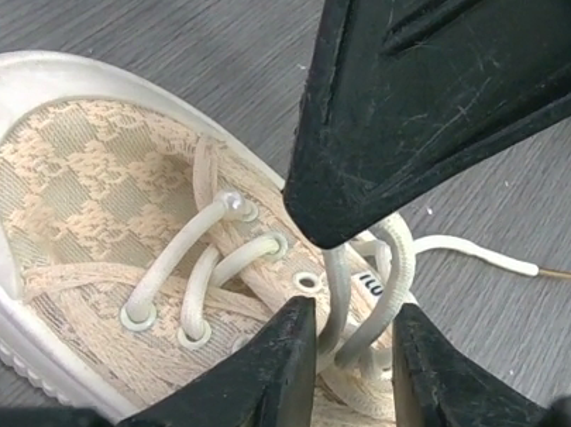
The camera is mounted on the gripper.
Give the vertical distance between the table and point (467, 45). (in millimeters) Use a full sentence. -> Relative to the table, the height of point (467, 45) is 150 mm.
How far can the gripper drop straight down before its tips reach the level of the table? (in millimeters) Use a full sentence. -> To bring its tips level with the table, the hand must descend 79 mm.
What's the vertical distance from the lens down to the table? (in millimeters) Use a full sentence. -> The lens's height over the table is 213 mm.
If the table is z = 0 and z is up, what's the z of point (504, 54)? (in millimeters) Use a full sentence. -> Relative to the table, the height of point (504, 54) is 151 mm.
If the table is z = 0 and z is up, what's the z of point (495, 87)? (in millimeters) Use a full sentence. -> Relative to the table, the height of point (495, 87) is 147 mm.
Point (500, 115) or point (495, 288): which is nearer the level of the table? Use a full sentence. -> The one that's lower is point (495, 288).
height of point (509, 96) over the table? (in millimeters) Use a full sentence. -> Relative to the table, the height of point (509, 96) is 147 mm.
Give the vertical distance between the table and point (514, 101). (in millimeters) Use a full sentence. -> Relative to the table, the height of point (514, 101) is 146 mm.
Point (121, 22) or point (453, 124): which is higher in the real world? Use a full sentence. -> The one that's higher is point (453, 124).
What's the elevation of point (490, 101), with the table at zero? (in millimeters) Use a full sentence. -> Point (490, 101) is 145 mm above the table.
